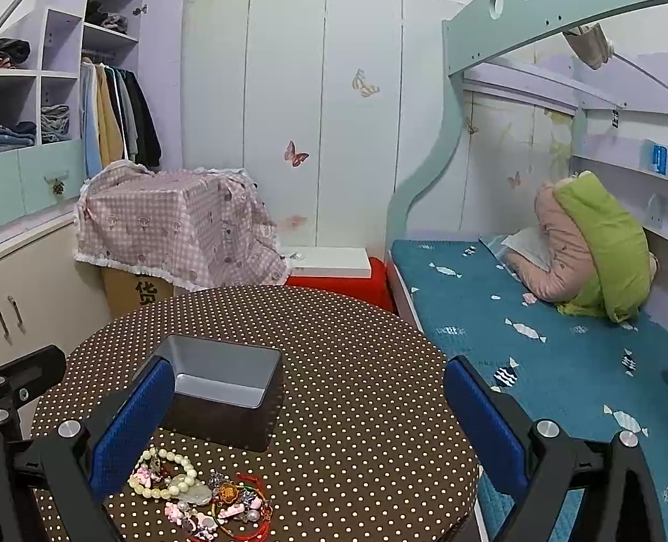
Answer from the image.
At what distance from the camera does the surface at 592,293 appear? Roughly is fine. I'd estimate 100 cm.
how far away is the surface at 381,326 from the camera in this shot
Roughly is fine. Estimated at 52 cm.
Looking from the camera, how much further away is the surface at 189,38 than the surface at 570,370? Roughly is fine. My estimate is 52 cm.
the surface at 475,473 or the surface at 396,1 nearer to camera It looks like the surface at 475,473 is nearer.
What's the depth to the surface at 456,29? Roughly is fine. Depth: 117 cm.
Roughly how far is the surface at 456,29 from the surface at 570,370 in the actual scene? Roughly is fine. That's roughly 146 cm.
Estimate, in the real 3D scene, the distance from the surface at 396,1 to the surface at 475,473. Roughly is fine. Just about 189 cm.
